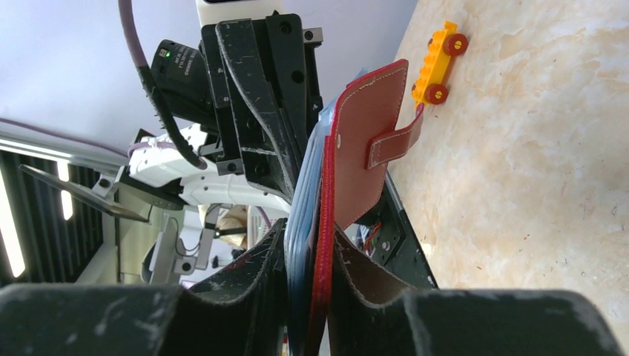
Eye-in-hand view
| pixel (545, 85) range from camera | 27.7 cm |
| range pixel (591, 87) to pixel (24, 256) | 396.0 cm |
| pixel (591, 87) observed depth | 23.7 cm |
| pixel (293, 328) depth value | 9.5 cm |
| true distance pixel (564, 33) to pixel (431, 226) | 23.4 cm |
